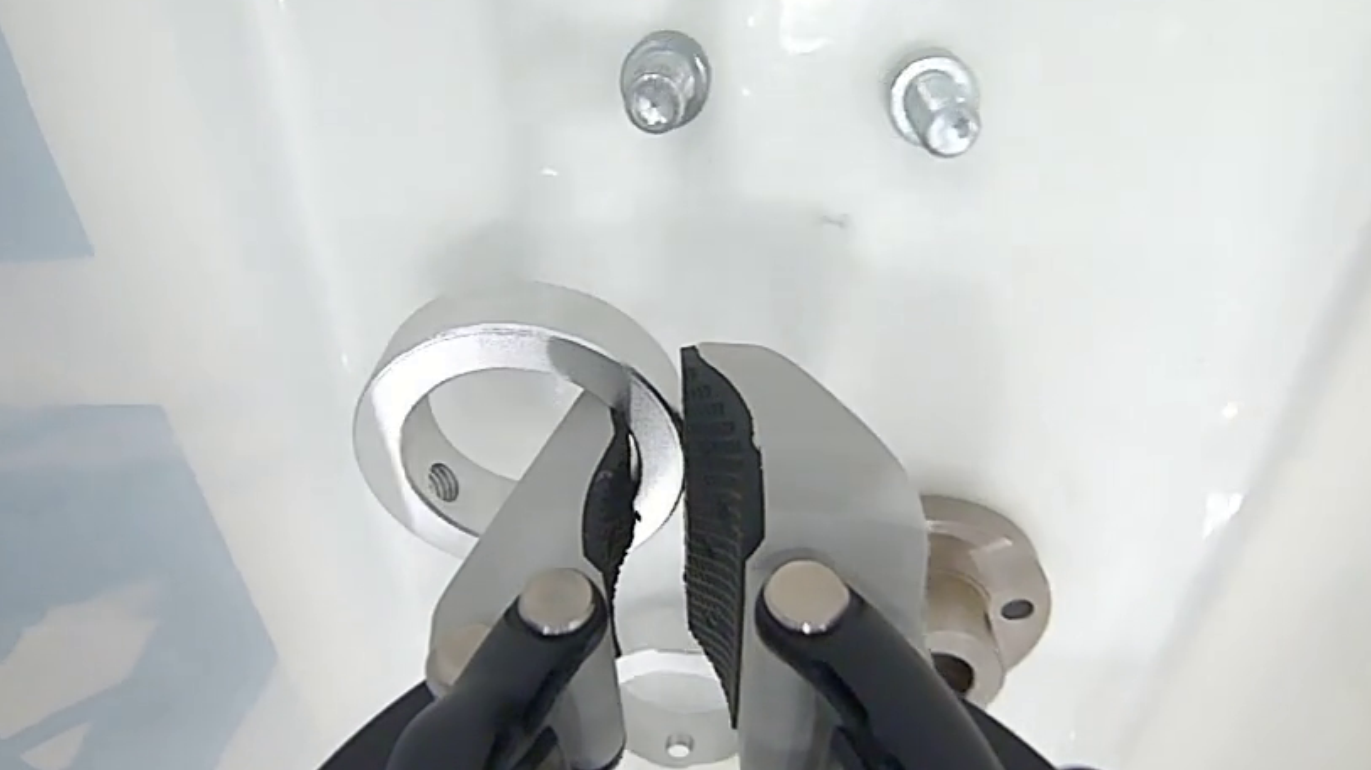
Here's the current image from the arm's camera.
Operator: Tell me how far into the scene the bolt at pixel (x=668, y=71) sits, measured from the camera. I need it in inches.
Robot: 4.6 inches.
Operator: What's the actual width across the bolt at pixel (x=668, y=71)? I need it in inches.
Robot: 0.5 inches.
